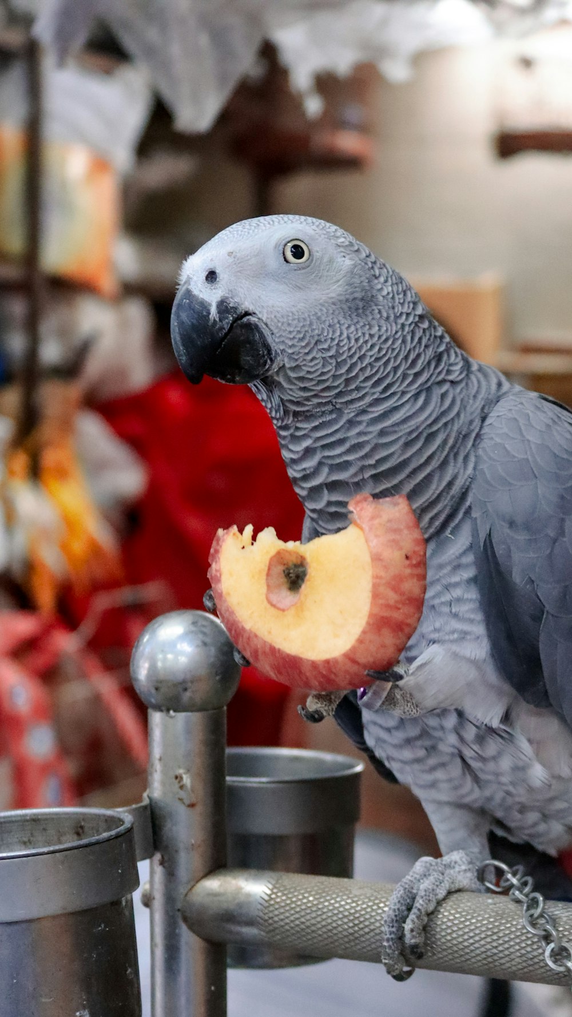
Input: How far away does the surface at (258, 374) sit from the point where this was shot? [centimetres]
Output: The surface at (258, 374) sits about 56.2 centimetres away.
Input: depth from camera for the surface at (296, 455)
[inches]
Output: 22.9 inches or so.
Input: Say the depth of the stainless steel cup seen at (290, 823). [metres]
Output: The depth is 0.613 metres.
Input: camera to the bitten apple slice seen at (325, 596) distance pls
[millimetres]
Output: It's roughly 505 millimetres from the lens.
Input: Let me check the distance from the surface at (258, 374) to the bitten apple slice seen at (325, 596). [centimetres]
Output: Somewhere around 9.9 centimetres.
